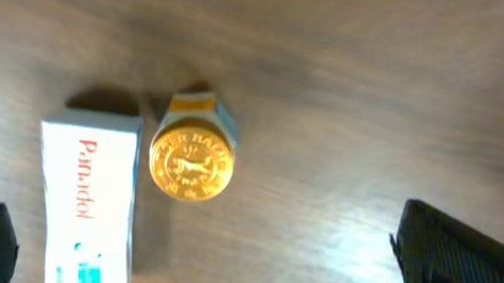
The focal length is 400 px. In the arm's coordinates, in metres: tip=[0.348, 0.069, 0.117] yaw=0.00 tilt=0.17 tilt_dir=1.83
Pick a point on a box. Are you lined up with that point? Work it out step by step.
Box: pixel (90, 137)
Where the gripper would land: (219, 74)
Offset right in the picture ≈ -0.065 m
Offset up in the picture ≈ -0.027 m
Picture right, in the arm's axes = (cos(yaw), sin(yaw)) = (cos(0.00), sin(0.00)) = (1.000, 0.000)
Picture up, in the arm's axes = (-sin(yaw), cos(yaw)) = (0.000, 1.000)
Move = offset right * picture right + offset up * picture up = -0.065 * (1.000, 0.000) + (-0.027) * (0.000, 1.000) = (-0.065, -0.027) m
Target = tip + move = (0.348, 0.069) + (-0.065, -0.027) = (0.283, 0.042) m
Length of the move = sqrt((-0.065)^2 + (-0.027)^2) = 0.070 m
Lined up (within 0.02 m)? 0.070 >= 0.02, so no
